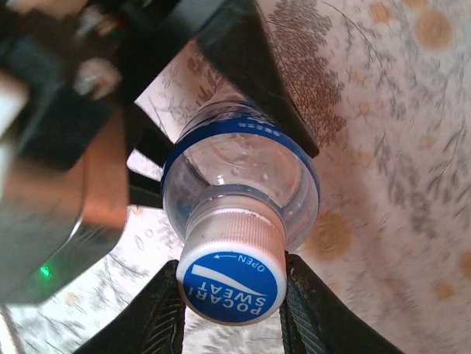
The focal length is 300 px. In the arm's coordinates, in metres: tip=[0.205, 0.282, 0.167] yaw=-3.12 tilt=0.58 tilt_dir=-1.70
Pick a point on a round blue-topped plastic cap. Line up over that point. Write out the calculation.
Round blue-topped plastic cap: at (231, 286)
Spot straight below the gripper: (230, 271)
Gap right in the picture: about -0.002 m
Gap up in the picture: about 0.000 m
Picture right, in the arm's axes = (cos(yaw), sin(yaw)) = (cos(-3.12), sin(-3.12)) = (-1.000, -0.022)
Picture up, in the arm's axes = (-sin(yaw), cos(yaw)) = (0.022, -1.000)
Move = gap right * picture right + gap up * picture up = -0.002 * (-1.000, -0.022) + 0.000 * (0.022, -1.000) = (0.002, 0.000) m
Target = tip + move = (0.205, 0.282) + (0.002, 0.000) = (0.207, 0.282) m
Distance to move = sqrt(0.002^2 + 0.000^2) = 0.002 m
Lined up before moving (within 0.02 m)? 0.002 < 0.02, so yes
